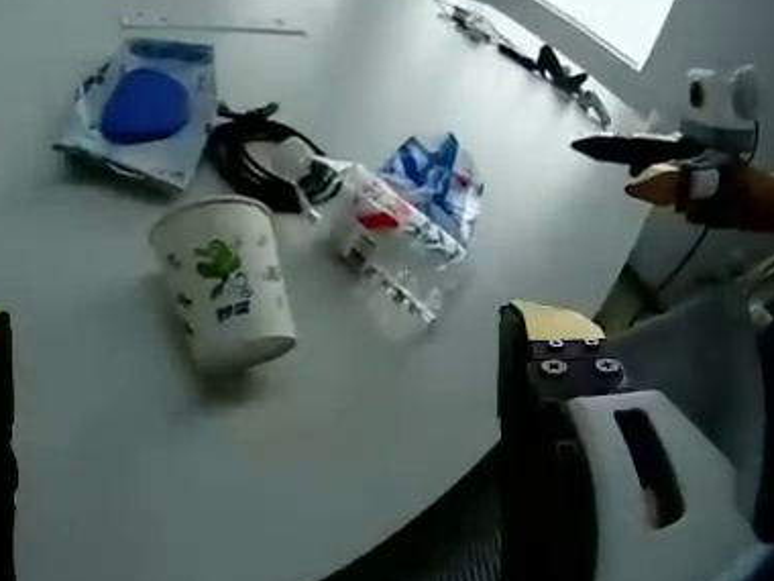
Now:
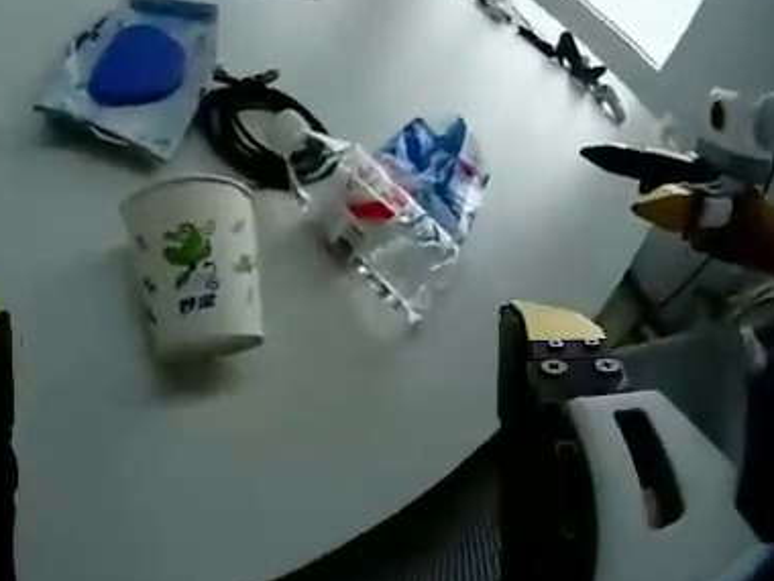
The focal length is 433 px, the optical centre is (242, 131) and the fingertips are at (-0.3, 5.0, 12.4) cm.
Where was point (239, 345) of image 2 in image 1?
[272, 350]
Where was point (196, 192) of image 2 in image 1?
[221, 212]
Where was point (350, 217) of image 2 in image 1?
[361, 229]
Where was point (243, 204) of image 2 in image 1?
[264, 221]
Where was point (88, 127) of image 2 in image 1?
[106, 163]
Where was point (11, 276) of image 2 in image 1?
[36, 300]
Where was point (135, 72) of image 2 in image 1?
[143, 112]
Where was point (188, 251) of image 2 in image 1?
[219, 265]
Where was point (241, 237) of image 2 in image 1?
[265, 250]
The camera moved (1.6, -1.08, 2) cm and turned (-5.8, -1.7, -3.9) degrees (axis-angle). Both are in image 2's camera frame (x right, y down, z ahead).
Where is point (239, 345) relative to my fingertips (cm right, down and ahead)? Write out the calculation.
In image 1: (272, 350)
Lens distortion: significant, but it mostly cancels in the depth
With the camera's turn undone = (272, 350) rotated by (5.8, 1.7, 3.9) degrees = (270, 300)
Disparity in y = 300 − 345 = -45 px
Pixels from centre = 300 − 131 = 169 px
Depth = (focal length × move down − pixels from centre × move ahead) / disparity = (433 × (-1.08) − 169 × 2) / (-45) = (-467.64 − 338) / (-45) = -805.64 / (-45) = 17.9 cm
Right of the camera ≈ -0.2 cm
Down from the camera ≈ 9.7 cm
From the fingertips = (right, down, depth) − fingertips = (-0.2, 9.7, 17.9) − (-0.3, 5.0, 12.4) = (0.1, 4.7, 5.5) cm
Between the fingers? no
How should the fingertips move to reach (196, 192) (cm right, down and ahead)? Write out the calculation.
In image 1: (221, 212)
Lens distortion: small
With the camera's turn undone = (221, 212) rotated by (5.8, 1.7, 3.9) degrees = (230, 166)
Disparity in x = 230 − 196 = 34 px
Pixels from centre = 230 − 242 = -12 px
Depth = (focal length × move right − pixels from centre × move ahead) / disparity = (433 × 1.6 − (-12) × 2) / 34 = (692.8 − (-24)) / 34 = 716.8 / 34 = 21.1 cm
Right of the camera = (x − centre x) × depth / focal length = (196 − 242) × 21.1 / 433 = -2.2 cm
Down from the camera = (y − centre y) × depth / focal length = (192 − 131) × 21.1 / 433 = 3.0 cm
From the fingertips = (right, down, depth) − fingertips = (-2.2, 3.0, 21.1) − (-0.3, 5.0, 12.4) = (-1.9, -2.0, 8.7) cm
Between the fingers? no
